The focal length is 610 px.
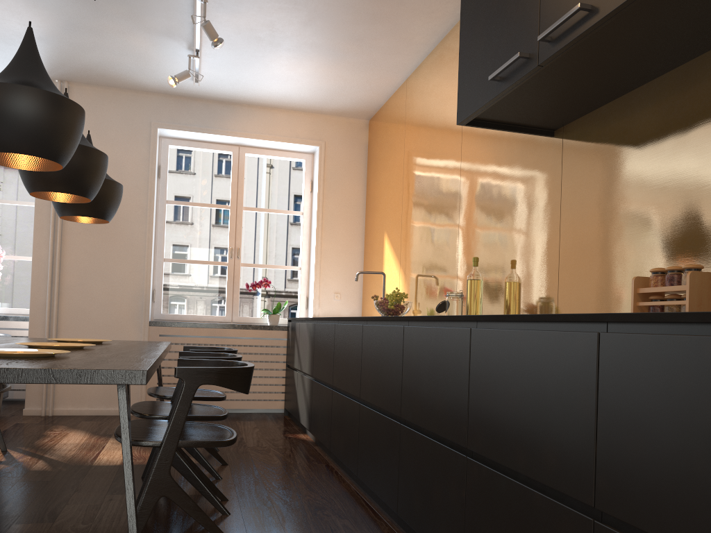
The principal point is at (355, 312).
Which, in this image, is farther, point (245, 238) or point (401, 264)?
point (245, 238)

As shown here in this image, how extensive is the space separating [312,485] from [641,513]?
2.22 metres

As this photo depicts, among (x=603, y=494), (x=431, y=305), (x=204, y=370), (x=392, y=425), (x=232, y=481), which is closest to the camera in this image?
(x=603, y=494)

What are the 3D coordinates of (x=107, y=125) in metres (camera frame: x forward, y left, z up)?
(5.23, 2.11, 1.59)

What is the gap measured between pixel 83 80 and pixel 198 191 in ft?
171

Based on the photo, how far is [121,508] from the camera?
270cm

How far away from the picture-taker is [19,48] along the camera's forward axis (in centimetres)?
230

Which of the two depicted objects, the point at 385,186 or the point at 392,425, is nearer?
the point at 392,425

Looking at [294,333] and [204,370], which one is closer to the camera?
[204,370]

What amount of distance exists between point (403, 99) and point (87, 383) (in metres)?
3.76

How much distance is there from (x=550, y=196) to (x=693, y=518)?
77.6 inches

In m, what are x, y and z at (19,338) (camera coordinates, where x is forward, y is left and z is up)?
(3.93, 2.15, -0.16)

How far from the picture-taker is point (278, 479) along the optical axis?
3299 millimetres

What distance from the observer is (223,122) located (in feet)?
18.0

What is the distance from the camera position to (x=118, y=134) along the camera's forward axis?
17.2 feet

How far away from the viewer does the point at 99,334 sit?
17.1ft

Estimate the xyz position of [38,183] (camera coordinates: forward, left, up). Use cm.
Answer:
(285, 147, 60)

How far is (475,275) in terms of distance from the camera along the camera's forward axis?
10.5 ft

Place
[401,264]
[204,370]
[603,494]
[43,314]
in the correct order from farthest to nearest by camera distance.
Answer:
[43,314], [401,264], [204,370], [603,494]

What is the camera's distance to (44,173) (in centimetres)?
283

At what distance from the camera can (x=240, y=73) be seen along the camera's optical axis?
4.82 metres

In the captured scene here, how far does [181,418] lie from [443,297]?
2163 millimetres

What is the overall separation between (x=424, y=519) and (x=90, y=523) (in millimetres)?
1350
